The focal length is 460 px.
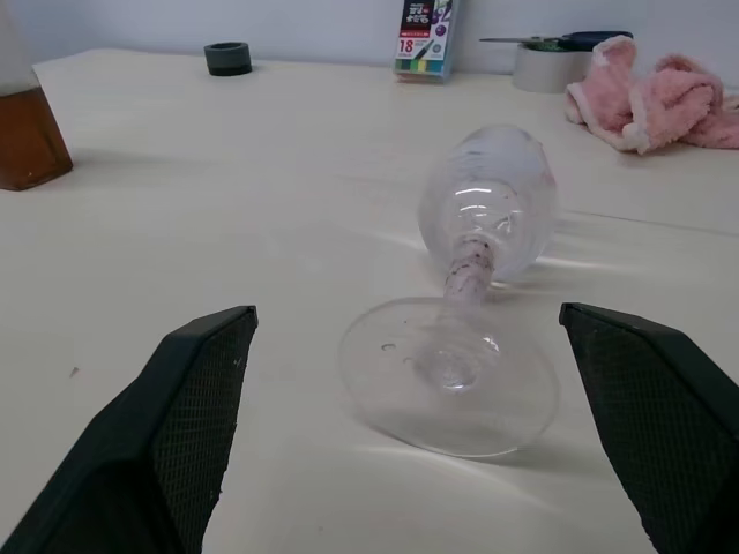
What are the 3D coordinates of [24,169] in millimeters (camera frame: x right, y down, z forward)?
(-266, -86, 353)

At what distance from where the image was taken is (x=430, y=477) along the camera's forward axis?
161mm

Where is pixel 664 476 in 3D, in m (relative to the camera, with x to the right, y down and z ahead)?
(0.045, 0.030, 0.068)

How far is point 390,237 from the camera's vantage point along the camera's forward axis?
11.53 inches

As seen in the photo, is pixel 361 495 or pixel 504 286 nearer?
pixel 361 495

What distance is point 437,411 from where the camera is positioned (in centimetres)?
18.2

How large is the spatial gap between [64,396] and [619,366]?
0.690 ft

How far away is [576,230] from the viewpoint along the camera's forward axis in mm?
293

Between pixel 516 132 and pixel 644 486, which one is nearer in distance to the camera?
pixel 644 486

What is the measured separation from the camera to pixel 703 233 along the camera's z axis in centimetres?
28.6

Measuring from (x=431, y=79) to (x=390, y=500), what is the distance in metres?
0.588

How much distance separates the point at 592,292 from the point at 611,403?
0.176m

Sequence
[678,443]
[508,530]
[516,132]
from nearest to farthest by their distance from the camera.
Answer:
[678,443] → [508,530] → [516,132]

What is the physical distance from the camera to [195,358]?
2.75 inches

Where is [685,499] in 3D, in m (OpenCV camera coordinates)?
(0.045, 0.031, 0.064)

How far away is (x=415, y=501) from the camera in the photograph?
0.153 m

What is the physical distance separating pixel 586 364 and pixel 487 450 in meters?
0.087

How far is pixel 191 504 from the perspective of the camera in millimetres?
66

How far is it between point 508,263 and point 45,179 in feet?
1.225

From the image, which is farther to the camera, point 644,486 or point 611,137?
point 611,137

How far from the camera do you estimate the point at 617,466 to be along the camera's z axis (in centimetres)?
8.1

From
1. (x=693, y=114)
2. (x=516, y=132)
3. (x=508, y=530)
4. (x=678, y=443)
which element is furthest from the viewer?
(x=693, y=114)

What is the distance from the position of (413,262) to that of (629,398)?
0.635 feet
